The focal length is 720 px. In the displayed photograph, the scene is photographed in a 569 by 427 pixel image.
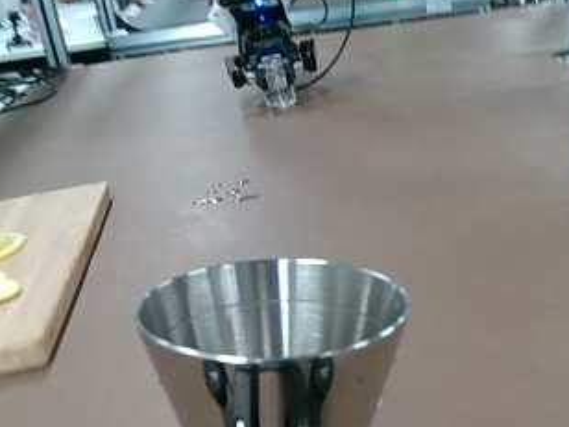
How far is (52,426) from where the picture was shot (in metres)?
0.392

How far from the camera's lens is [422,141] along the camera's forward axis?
2.641 ft

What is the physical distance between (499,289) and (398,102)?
0.564 metres

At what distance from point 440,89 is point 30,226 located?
2.003 feet

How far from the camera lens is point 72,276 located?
553 mm

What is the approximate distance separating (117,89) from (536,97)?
0.781m

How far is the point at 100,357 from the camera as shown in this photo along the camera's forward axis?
0.455m

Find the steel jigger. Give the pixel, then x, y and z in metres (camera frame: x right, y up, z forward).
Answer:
(274, 379), at (-0.001, -0.025, 0.106)

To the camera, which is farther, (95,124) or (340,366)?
(95,124)

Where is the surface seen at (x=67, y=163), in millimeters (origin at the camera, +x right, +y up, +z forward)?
(-270, 60, 925)

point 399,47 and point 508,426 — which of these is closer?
point 508,426

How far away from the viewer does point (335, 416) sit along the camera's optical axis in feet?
0.370

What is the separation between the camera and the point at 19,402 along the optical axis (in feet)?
1.378

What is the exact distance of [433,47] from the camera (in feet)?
4.483

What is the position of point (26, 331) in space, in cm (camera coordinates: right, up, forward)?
(-16.5, -7.6, 46.4)

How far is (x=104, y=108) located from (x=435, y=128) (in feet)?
2.029

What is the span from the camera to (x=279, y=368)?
0.347 feet

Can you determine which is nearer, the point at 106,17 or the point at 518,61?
the point at 518,61
